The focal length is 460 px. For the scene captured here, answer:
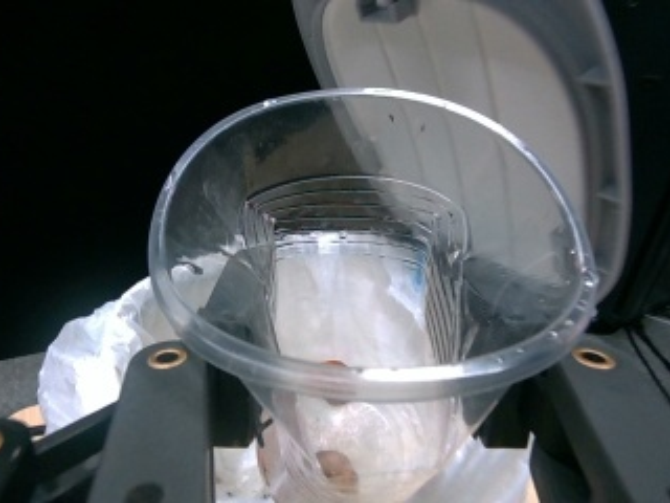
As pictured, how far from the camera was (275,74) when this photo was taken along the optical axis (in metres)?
0.86

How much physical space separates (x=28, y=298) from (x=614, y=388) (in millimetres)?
1150

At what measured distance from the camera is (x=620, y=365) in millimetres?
72

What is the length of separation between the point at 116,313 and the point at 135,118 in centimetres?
70.2

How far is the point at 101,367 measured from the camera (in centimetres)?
20.2

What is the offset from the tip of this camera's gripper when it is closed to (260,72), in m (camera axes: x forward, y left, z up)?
(0.743, 0.145, 0.347)

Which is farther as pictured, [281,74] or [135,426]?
[281,74]

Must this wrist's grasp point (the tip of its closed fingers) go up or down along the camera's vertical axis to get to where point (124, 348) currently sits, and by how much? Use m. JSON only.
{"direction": "down", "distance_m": 0.040}

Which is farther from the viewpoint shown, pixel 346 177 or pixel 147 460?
pixel 346 177

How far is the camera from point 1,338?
3.275 ft

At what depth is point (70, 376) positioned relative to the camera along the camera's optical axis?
207mm

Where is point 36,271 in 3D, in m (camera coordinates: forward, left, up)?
(0.932, 0.636, -0.042)

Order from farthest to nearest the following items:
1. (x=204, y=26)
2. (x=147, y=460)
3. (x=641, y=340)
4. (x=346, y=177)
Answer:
(x=641, y=340), (x=204, y=26), (x=346, y=177), (x=147, y=460)

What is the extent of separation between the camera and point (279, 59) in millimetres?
857

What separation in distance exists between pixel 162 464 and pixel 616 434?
0.06 metres

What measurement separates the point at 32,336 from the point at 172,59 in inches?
28.11

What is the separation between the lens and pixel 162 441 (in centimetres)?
5.6

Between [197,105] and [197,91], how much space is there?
0.088ft

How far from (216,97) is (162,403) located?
87.3cm

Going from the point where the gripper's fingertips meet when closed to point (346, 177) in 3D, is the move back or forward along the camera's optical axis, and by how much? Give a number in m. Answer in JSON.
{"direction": "forward", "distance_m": 0.026}

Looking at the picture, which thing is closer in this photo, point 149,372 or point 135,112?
point 149,372

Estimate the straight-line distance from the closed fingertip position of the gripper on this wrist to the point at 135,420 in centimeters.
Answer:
6.3

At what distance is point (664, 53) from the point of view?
130.9 cm

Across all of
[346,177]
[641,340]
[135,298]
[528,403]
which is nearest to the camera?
[528,403]

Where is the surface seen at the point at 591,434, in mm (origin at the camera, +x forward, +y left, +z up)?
(59, -32, -23)

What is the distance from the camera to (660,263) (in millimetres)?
1561

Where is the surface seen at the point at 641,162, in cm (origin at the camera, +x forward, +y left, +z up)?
(142.1, -92.8, 27.1)
